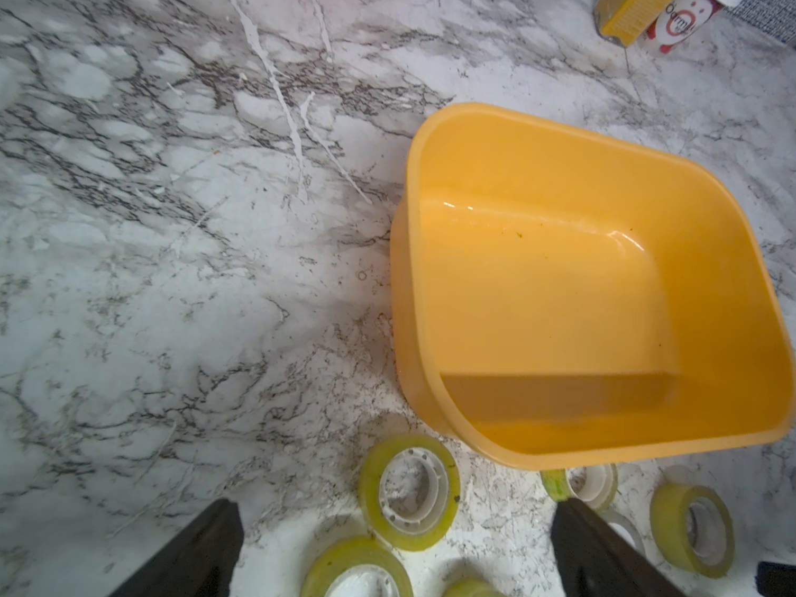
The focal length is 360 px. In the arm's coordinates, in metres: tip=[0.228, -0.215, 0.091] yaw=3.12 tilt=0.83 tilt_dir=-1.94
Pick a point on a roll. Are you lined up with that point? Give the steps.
Roll: at (413, 529)
Where the gripper would land if it went straight down: (331, 478)
Offset right in the image ≈ 0.034 m
Offset up in the image ≈ -0.020 m
Image right, in the arm's axes = (cos(yaw), sin(yaw)) = (cos(3.12), sin(3.12)) = (-1.000, 0.022)
Image up, in the arm's axes = (-sin(yaw), cos(yaw)) = (-0.022, -1.000)
Move = offset right × image right + offset up × image up = 0.034 × (-1.000, 0.022) + (-0.020) × (-0.022, -1.000) = (-0.034, 0.021) m
New position = tip + move = (0.228, -0.215) + (-0.034, 0.021) = (0.194, -0.194) m
Distance to move = √((-0.034)² + 0.021²) = 0.040 m
Lined up (within 0.02 m)? 0.040 ≥ 0.02, so no
